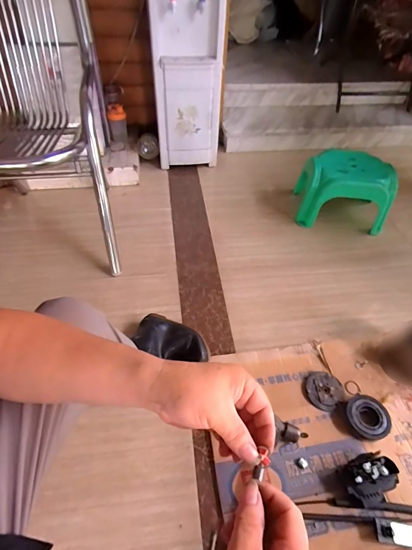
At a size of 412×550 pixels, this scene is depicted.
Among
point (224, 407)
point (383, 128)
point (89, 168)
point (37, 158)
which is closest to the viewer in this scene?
point (224, 407)

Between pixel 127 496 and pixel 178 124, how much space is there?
146.1cm

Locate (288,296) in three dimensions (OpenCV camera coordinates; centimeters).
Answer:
(29.3, 7.5, 110.9)

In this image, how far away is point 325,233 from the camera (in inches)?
53.33

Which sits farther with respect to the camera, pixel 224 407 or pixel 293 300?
pixel 293 300

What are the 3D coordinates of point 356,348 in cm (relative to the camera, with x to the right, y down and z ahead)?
(46.0, 22.6, 96.0)

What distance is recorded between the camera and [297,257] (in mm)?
1238

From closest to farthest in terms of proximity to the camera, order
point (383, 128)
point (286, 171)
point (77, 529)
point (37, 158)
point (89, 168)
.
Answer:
1. point (77, 529)
2. point (37, 158)
3. point (89, 168)
4. point (286, 171)
5. point (383, 128)

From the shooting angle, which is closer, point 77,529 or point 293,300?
point 77,529

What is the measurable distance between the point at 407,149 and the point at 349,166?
3.482 feet

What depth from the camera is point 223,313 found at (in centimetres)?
104.2

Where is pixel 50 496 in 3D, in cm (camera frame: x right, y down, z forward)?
(-34.6, 49.2, 69.9)

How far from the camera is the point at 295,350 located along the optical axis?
94.3cm

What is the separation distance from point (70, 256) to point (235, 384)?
107.0 cm

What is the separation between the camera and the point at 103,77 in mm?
1653

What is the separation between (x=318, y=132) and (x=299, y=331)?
1.345 m

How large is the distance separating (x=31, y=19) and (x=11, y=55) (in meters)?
0.169

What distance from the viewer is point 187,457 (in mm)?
760

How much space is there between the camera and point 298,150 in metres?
1.844

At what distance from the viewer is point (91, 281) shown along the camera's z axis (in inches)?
43.08

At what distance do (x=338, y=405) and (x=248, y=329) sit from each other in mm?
327

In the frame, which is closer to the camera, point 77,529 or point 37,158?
point 77,529

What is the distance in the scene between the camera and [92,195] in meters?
1.384
